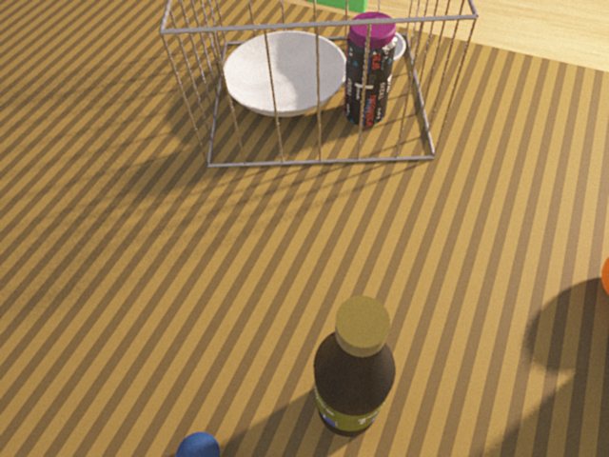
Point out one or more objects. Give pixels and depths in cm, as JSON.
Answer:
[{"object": "jar", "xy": [375, 72], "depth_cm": 55.4}, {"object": "bowl", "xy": [285, 72], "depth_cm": 70.6}, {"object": "bottle", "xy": [354, 367], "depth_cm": 26.6}]

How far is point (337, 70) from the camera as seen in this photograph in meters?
0.669

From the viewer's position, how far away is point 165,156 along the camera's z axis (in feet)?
2.051

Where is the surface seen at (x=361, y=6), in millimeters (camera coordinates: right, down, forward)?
(307, -1203, 2363)

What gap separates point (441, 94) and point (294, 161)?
25.8 cm

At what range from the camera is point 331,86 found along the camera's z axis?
0.665 metres

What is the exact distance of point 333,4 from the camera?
7.949 feet

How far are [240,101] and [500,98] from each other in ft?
1.277

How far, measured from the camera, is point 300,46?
70.6 cm

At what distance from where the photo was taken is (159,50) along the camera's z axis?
75.9cm

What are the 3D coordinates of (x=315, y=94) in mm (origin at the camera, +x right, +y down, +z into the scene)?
(17, -207, 674)

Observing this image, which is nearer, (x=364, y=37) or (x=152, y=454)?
(x=152, y=454)

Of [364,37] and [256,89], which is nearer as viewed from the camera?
[364,37]

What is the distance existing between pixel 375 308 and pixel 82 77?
702 millimetres

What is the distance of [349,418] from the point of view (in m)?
0.332

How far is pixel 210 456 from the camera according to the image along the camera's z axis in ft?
1.265

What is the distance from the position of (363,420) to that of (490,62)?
607 mm

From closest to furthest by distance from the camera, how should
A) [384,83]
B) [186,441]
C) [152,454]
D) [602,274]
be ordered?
[186,441] → [152,454] → [602,274] → [384,83]
